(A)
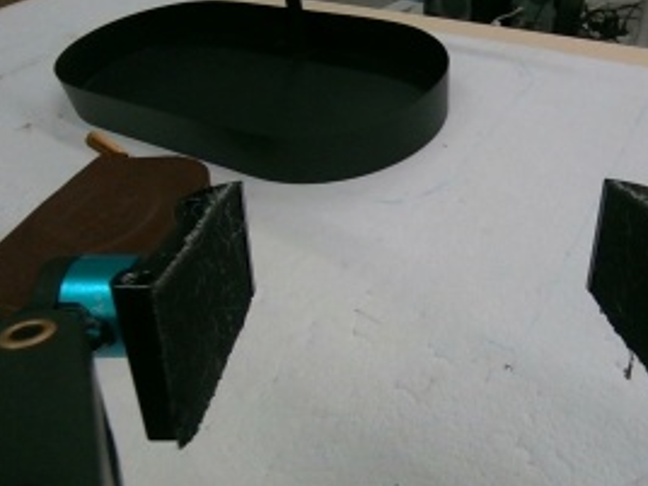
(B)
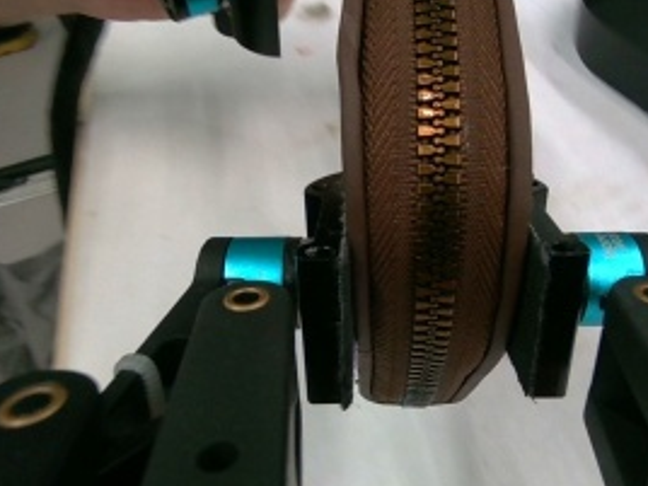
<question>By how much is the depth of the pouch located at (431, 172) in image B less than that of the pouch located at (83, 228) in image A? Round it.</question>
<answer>17 centimetres.</answer>
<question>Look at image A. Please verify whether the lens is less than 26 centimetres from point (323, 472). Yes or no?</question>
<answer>Yes.</answer>
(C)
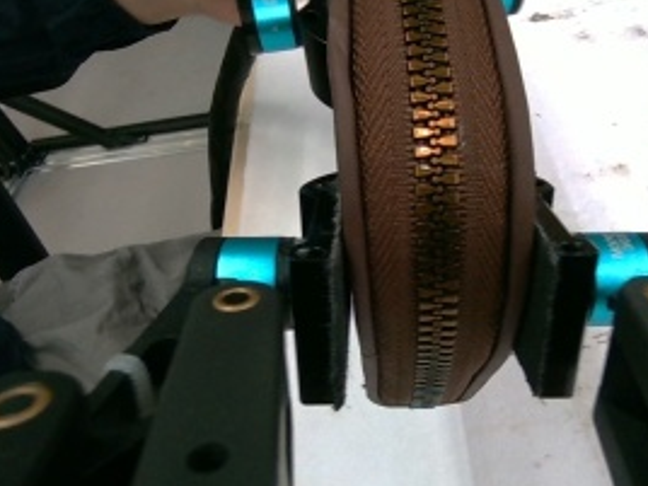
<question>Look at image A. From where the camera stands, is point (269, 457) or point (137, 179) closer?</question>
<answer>Point (269, 457).</answer>
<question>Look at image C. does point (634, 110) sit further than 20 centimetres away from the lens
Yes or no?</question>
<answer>Yes.</answer>
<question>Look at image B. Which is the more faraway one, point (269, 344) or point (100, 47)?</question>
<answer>Point (100, 47).</answer>
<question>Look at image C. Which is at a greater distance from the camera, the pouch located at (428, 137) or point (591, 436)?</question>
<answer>Point (591, 436).</answer>
